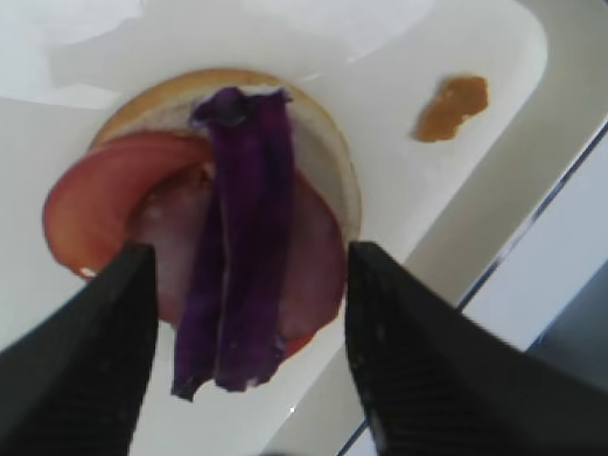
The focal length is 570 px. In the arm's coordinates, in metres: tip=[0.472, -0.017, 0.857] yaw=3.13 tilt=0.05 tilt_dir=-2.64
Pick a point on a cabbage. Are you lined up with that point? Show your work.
Cabbage: at (242, 248)
Going straight down, the gripper lands at: (248, 237)
Gap right in the picture: about -0.002 m
Gap up in the picture: about -0.003 m
Picture right, in the arm's axes = (cos(yaw), sin(yaw)) = (cos(3.13), sin(3.13)) = (-1.000, 0.012)
Picture up, in the arm's axes = (-sin(yaw), cos(yaw)) = (-0.012, -1.000)
Move = gap right * picture right + gap up * picture up = -0.002 * (-1.000, 0.012) + (-0.003) * (-0.012, -1.000) = (0.002, 0.003) m
Goal = tip + move = (0.472, -0.017) + (0.002, 0.003) = (0.474, -0.014) m
Distance to move = sqrt(0.002^2 + 0.003^2) = 0.004 m
Lined up (within 0.02 m)? 0.004 < 0.02, so yes
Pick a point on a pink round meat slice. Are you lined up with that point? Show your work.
Pink round meat slice: at (313, 262)
Going straight down, the gripper lands at: (248, 237)
Gap right in the picture: about 0.018 m
Gap up in the picture: about -0.016 m
Picture right, in the arm's axes = (cos(yaw), sin(yaw)) = (cos(3.13), sin(3.13)) = (-1.000, 0.012)
Picture up, in the arm's axes = (-sin(yaw), cos(yaw)) = (-0.012, -1.000)
Move = gap right * picture right + gap up * picture up = 0.018 * (-1.000, 0.012) + (-0.016) * (-0.012, -1.000) = (-0.018, 0.016) m
Goal = tip + move = (0.472, -0.017) + (-0.018, 0.016) = (0.454, -0.001) m
Distance to move = sqrt((-0.018)^2 + 0.016^2) = 0.024 m
Lined up (within 0.02 m)? 0.024 >= 0.02, so no
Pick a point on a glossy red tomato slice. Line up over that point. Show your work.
Glossy red tomato slice: at (102, 209)
Going straight down, the gripper lands at: (248, 237)
Gap right in the picture: about -0.041 m
Gap up in the picture: about -0.002 m
Picture right, in the arm's axes = (cos(yaw), sin(yaw)) = (cos(3.13), sin(3.13)) = (-1.000, 0.012)
Picture up, in the arm's axes = (-sin(yaw), cos(yaw)) = (-0.012, -1.000)
Move = gap right * picture right + gap up * picture up = -0.041 * (-1.000, 0.012) + (-0.002) * (-0.012, -1.000) = (0.041, 0.002) m
Goal = tip + move = (0.472, -0.017) + (0.041, 0.002) = (0.513, -0.015) m
Distance to move = sqrt(0.041^2 + 0.002^2) = 0.041 m
Lined up to begin with (within 0.02 m)? 0.041 >= 0.02, so no
